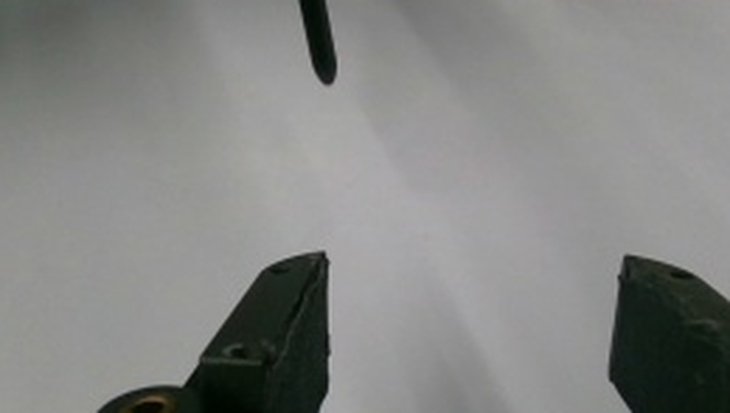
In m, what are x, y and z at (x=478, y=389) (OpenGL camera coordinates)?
(0.031, -0.049, -0.160)

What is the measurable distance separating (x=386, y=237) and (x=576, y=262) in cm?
5.9

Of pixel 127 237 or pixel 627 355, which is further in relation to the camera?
pixel 127 237

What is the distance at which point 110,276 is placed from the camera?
0.206m

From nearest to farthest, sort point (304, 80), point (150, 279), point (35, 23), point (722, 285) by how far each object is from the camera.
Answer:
point (722, 285) → point (150, 279) → point (304, 80) → point (35, 23)

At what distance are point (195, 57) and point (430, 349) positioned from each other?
0.169 meters

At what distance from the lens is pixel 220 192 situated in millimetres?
220

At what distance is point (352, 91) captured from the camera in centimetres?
24.0

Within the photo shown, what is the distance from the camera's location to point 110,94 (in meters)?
0.264

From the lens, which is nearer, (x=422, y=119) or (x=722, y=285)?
(x=722, y=285)

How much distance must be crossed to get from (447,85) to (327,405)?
0.127 m

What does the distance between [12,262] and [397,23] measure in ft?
0.558

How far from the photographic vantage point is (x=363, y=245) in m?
0.195

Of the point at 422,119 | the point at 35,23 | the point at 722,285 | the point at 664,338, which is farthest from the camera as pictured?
the point at 35,23

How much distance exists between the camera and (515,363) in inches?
6.37

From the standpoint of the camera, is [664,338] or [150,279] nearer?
[664,338]

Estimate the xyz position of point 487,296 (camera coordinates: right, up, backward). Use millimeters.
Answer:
(36, -26, -176)

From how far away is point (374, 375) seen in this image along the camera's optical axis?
0.550ft

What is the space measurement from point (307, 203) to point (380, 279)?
0.041 m

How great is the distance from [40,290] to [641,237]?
19.3 cm

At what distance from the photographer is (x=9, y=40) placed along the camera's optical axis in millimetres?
299

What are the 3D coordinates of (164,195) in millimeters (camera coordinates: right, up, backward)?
(-71, 4, -224)

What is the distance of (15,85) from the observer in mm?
278
